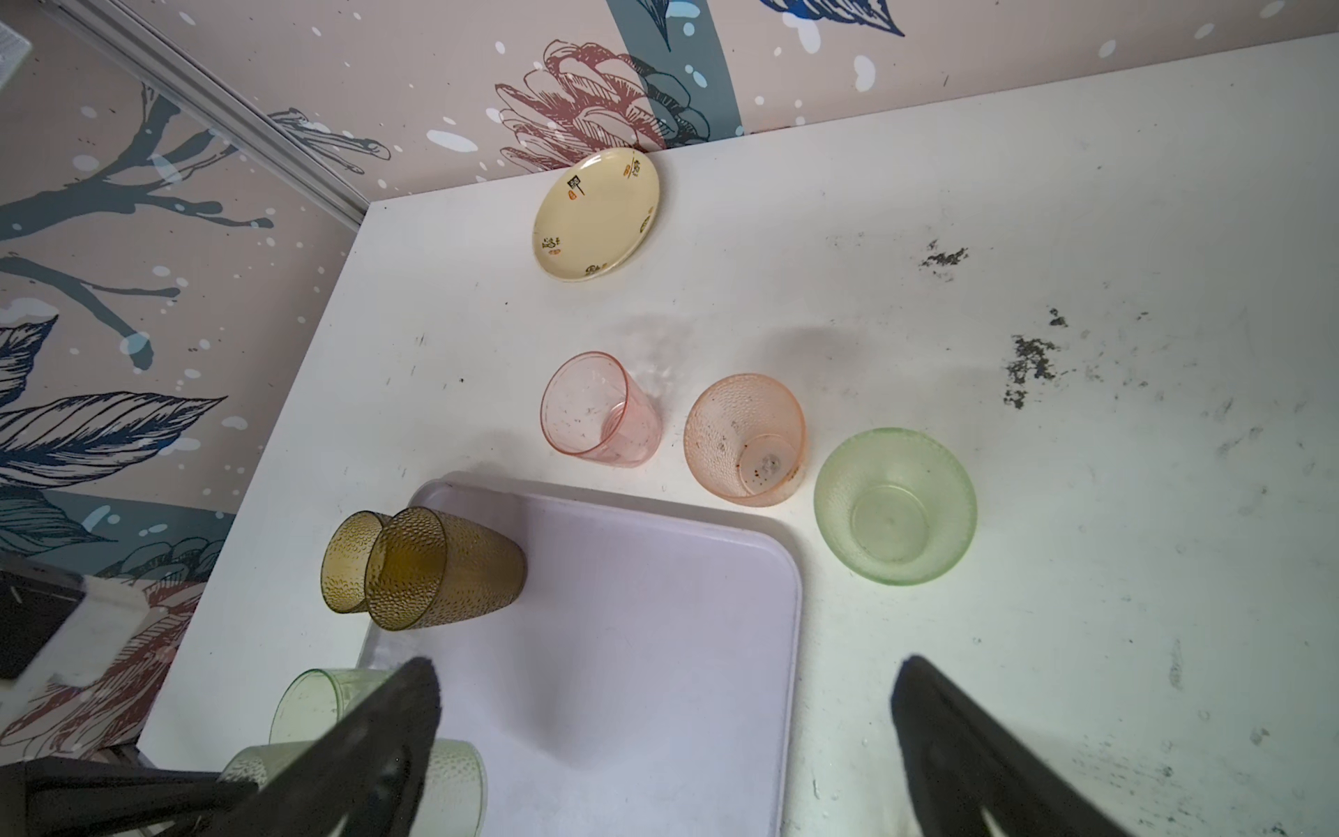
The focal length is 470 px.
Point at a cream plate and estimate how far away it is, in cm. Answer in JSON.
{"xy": [593, 222], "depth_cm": 50.0}
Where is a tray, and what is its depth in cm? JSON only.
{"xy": [616, 690], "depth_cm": 33.7}
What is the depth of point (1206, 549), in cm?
24.1
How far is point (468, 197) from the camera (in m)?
0.617
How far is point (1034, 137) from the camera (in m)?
0.342
